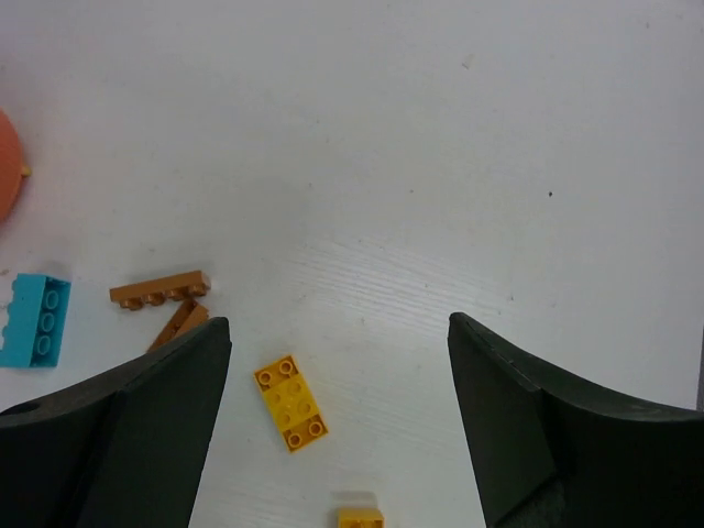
the flat orange-yellow brick near (292, 404) camera range	12.1 inches
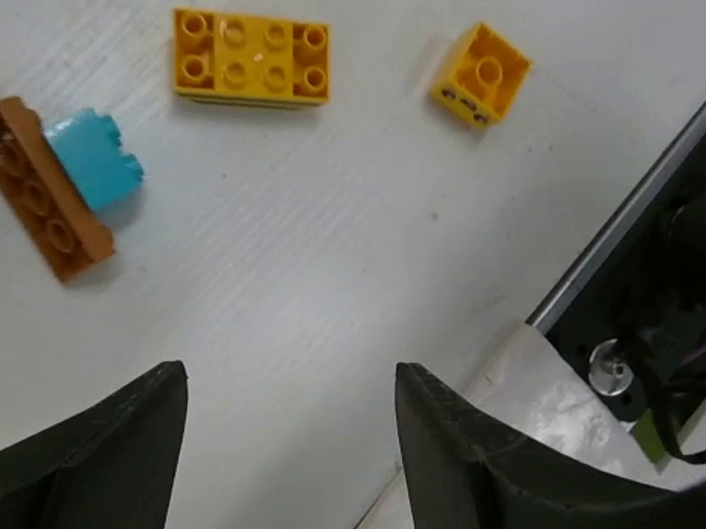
point (297, 307) camera range	10.3 inches
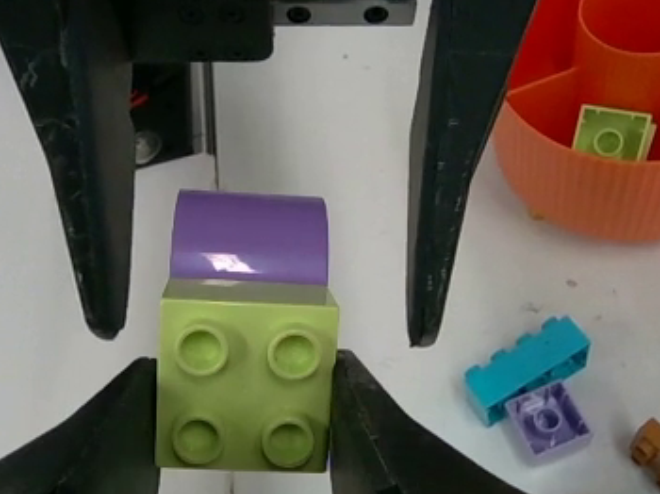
the teal brick near (525, 366) camera range	15.0 inches
